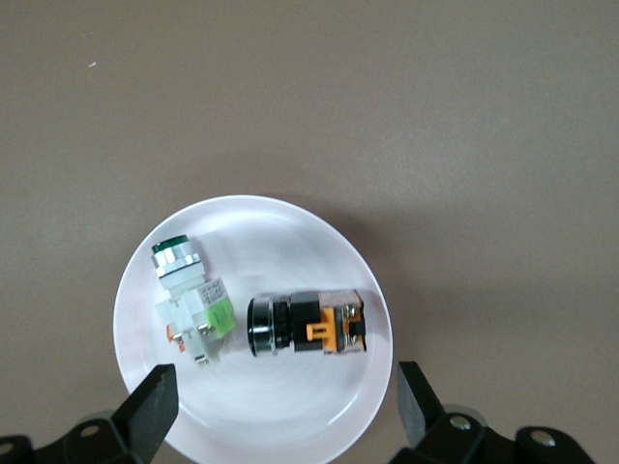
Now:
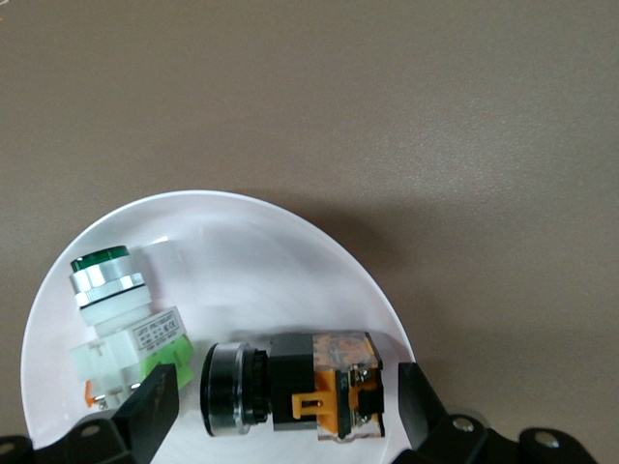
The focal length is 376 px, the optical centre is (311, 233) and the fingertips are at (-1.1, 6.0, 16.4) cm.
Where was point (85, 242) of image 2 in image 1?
[159, 233]
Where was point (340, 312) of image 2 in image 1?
[337, 277]
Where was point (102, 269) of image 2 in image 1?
[173, 250]
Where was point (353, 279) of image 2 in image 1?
[346, 255]
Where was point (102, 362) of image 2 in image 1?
[178, 311]
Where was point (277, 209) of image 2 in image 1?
[292, 206]
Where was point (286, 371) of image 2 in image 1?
[302, 310]
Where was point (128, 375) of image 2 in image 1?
[196, 319]
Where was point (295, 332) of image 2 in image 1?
[305, 291]
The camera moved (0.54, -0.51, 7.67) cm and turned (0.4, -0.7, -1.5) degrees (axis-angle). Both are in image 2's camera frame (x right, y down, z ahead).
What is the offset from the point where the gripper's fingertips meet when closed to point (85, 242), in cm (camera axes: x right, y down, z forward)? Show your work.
Same point in image 1: (159, 233)
Lens distortion: small
With the camera's turn undone = (159, 233) rotated by (-0.4, 0.7, 1.5) degrees = (164, 232)
Parallax in x = 164 − 85 = 79 px
Pixels from centre = 164 − 311 = -147 px
Depth = (focal length × move right − pixels from centre × move ahead) ÷ parallax = (376 × 0.54 − (-147) × 7.67) ÷ 79 = (203.04 − (-1127.49)) ÷ 79 = 1330.53 ÷ 79 = 16.8 cm
Right of the camera = (x − centre x) × depth ÷ focal length = (85 − 311) × 16.8 ÷ 376 = -10.1 cm
Down from the camera = (y − centre y) × depth ÷ focal length = (242 − 233) × 16.8 ÷ 376 = 0.4 cm
Offset = (right, down, depth) − fingertips = (-10.1, 0.4, 16.8) − (-1.1, 6.0, 16.4) = (-9.0, -5.6, 0.4) cm
Would closing now pinch that exact spot? no
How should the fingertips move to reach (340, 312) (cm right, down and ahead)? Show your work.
Same point in image 1: (337, 277)
Lens distortion: small
With the camera's turn undone = (337, 277) rotated by (-0.4, 0.7, 1.5) degrees = (340, 280)
Parallax in y = 280 − 312 = -32 px
Pixels from centre = 280 − 233 = 47 px
Depth = (focal length × move down − pixels from centre × move ahead) ÷ parallax = (376 × (-0.51) − 47 × 7.67) ÷ (-32) = (-191.76 − 360.49) ÷ (-32) = -552.25 ÷ (-32) = 17.3 cm
Right of the camera = (x − centre x) × depth ÷ focal length = (340 − 311) × 17.3 ÷ 376 = 1.3 cm
Down from the camera = (y − centre y) × depth ÷ focal length = (312 − 233) × 17.3 ÷ 376 = 3.6 cm
Offset = (right, down, depth) − fingertips = (1.3, 3.6, 17.3) − (-1.1, 6.0, 16.4) = (2.4, -2.4, 0.9) cm
Would closing now pinch that exact spot? no
